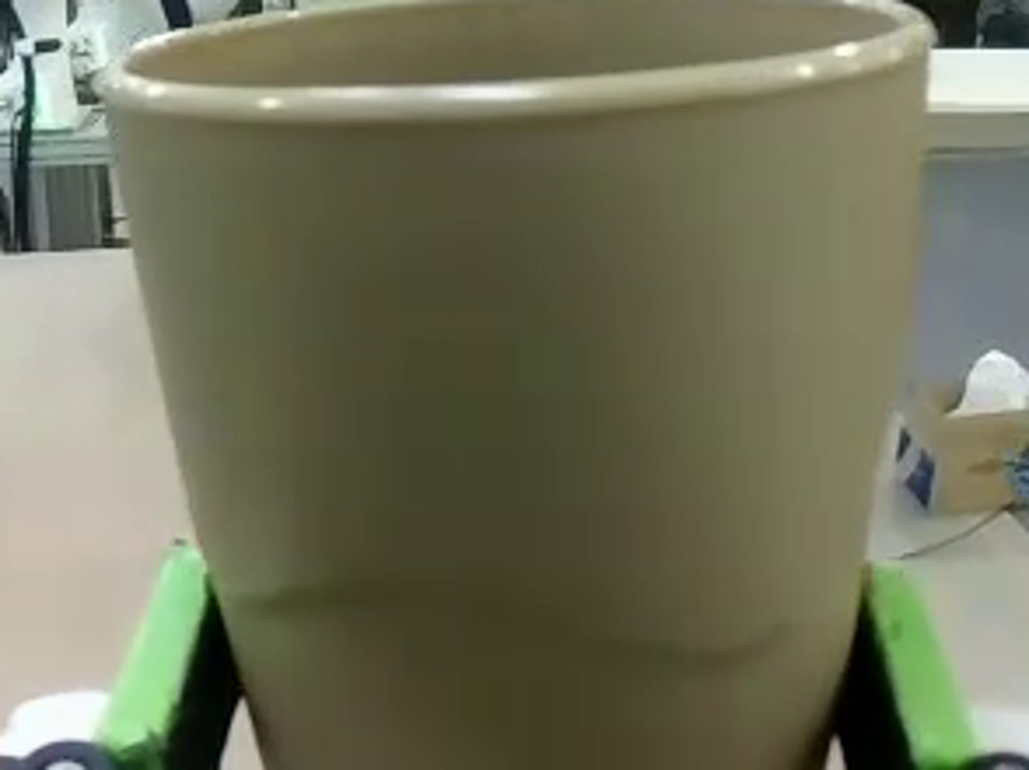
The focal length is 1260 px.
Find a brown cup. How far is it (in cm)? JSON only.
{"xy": [530, 449], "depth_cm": 8.6}
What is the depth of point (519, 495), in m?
0.087
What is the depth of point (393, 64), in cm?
13.7
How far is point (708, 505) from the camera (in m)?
0.089
